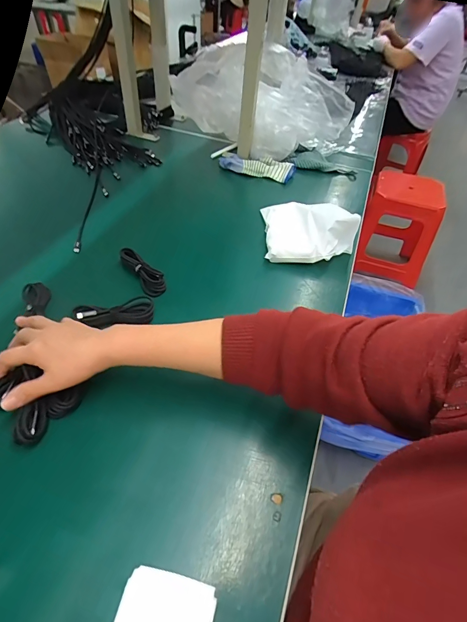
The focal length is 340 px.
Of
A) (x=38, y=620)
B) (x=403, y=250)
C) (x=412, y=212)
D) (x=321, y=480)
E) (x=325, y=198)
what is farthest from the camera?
(x=403, y=250)

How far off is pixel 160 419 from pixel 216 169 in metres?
0.696

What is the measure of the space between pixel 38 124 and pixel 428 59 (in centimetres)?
177.4

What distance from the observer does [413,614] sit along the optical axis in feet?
0.558

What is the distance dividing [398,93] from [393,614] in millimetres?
2116

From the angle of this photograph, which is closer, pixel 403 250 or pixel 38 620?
pixel 38 620

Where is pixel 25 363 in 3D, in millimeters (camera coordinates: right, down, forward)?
(-236, 60, 387)

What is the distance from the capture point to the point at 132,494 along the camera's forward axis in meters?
0.351

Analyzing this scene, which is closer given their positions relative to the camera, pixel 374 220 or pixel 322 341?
pixel 322 341

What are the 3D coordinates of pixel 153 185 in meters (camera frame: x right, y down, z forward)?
(-0.199, -0.313, 0.852)

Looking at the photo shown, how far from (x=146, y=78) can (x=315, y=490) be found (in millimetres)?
1176

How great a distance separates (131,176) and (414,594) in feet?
2.837

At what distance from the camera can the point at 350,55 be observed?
1614mm

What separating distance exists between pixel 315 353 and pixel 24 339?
347 mm

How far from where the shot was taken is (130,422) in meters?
0.400

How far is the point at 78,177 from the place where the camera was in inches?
31.19

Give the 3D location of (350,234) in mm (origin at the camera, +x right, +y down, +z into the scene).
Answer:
(222, -144, 640)

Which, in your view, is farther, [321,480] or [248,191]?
[321,480]

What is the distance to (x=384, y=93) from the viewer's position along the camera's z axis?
1.374m

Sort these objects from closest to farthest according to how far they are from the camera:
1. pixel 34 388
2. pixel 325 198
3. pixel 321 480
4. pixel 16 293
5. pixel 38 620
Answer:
pixel 38 620 < pixel 34 388 < pixel 16 293 < pixel 325 198 < pixel 321 480

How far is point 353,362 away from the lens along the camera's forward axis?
27.8 cm

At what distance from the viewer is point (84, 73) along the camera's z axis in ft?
3.309

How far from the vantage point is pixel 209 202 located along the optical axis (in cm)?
90.4
